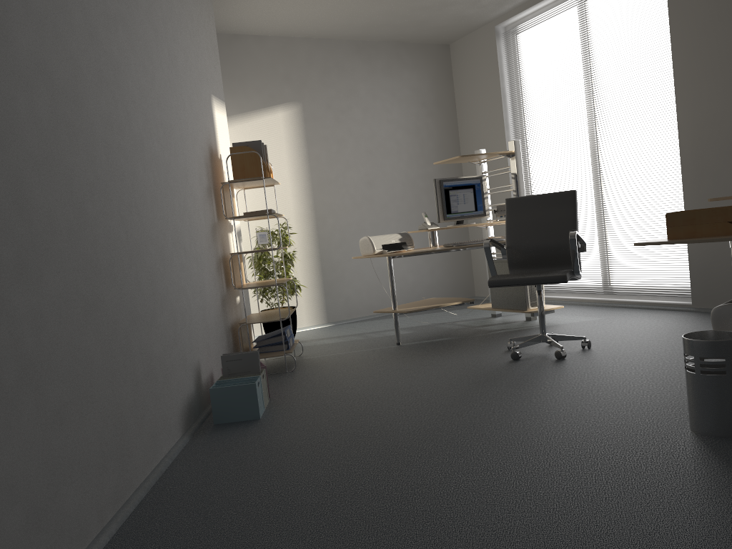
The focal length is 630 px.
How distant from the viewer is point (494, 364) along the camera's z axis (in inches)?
157

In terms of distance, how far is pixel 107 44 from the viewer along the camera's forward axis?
2678mm

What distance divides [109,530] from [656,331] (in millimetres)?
3754

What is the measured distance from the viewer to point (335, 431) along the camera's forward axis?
9.79 ft

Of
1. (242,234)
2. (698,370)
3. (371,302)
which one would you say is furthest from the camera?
(371,302)

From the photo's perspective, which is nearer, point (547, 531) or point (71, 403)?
point (547, 531)

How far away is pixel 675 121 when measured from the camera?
16.6 feet

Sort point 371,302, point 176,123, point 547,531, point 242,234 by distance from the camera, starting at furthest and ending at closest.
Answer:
point 371,302 > point 242,234 > point 176,123 > point 547,531

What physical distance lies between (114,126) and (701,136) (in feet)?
13.9

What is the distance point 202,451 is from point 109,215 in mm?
1155

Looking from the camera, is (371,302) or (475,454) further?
(371,302)

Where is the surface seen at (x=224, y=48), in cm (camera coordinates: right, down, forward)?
(-137, -219, 614)

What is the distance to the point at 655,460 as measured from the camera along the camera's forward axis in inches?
87.7

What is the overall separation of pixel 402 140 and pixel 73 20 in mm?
4985

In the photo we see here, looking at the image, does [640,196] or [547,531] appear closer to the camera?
[547,531]

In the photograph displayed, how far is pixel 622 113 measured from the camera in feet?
18.2

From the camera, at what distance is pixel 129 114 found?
285 centimetres

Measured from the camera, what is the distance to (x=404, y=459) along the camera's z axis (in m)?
2.52

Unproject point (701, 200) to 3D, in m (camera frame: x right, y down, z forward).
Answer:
(2.59, -0.57, 4.90)

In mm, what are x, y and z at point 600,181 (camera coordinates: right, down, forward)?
(2202, -875, 5943)

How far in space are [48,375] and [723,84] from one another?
15.8 ft

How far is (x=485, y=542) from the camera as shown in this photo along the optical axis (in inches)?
70.6

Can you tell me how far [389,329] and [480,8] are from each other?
3.28m
